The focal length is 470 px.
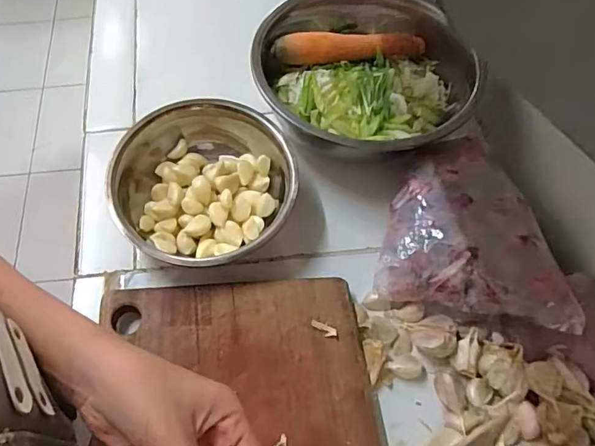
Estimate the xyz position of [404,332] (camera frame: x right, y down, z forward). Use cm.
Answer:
(9.0, 9.6, 46.1)

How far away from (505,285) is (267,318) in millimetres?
192

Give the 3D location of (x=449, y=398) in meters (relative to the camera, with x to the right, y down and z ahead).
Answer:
(0.119, 0.143, 0.438)

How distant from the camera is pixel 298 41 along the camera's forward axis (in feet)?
1.701

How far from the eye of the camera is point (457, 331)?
451 millimetres

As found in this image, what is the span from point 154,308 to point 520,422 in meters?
0.309

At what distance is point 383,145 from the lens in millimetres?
452

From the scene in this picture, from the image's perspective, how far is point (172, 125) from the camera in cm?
49.4

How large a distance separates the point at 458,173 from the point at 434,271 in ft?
0.313

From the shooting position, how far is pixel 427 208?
0.449 m

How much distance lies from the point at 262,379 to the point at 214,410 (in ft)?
0.419

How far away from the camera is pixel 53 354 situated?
0.277 metres

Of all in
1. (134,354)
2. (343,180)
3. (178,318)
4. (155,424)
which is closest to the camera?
(155,424)

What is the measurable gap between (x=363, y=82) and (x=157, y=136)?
22.6 centimetres

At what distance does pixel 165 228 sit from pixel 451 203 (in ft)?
0.869

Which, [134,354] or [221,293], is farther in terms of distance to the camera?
[221,293]

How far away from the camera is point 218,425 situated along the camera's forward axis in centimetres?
27.8

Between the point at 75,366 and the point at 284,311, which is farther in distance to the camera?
the point at 284,311

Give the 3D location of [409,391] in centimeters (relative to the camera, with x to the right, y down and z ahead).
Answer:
(8.8, 14.0, 43.9)

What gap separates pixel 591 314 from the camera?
44.3cm

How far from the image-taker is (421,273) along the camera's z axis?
1.439ft

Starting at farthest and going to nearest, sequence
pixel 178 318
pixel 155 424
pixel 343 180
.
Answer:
pixel 343 180 → pixel 178 318 → pixel 155 424

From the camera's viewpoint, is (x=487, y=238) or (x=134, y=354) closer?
(x=134, y=354)
